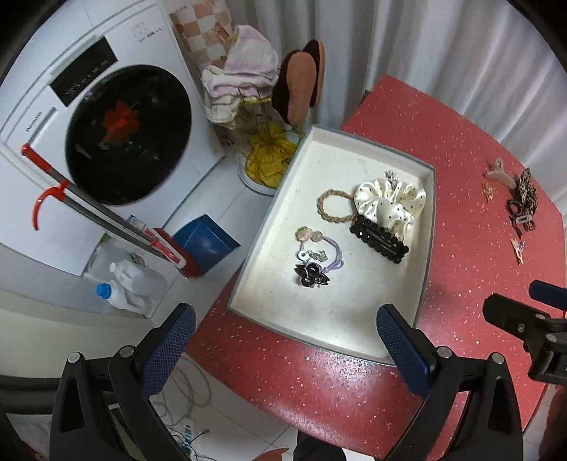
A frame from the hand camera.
- Which of the spot at (460, 236) and the spot at (134, 223) is at the front, depth-wise?
= spot at (460, 236)
- How far into the scene is the spot at (244, 158), counting from the camera (centimetres)?
= 101.0
- Tell me if the spot at (258, 310) is farther away than the spot at (214, 227). Return a boolean.
= False
- depth check: the spot at (270, 288) vs the spot at (264, 121), which is farther
= spot at (264, 121)
- I'm wondering how far the spot at (270, 288) is from the spot at (258, 310). Report lengths in centimetres.
= 3.2
- How far is the spot at (214, 227) located from the spot at (134, 223) (centimetres)?
= 35.7
- Find the distance between the spot at (460, 236) and the spot at (264, 121). Report lengths in centimetres.
= 96.9
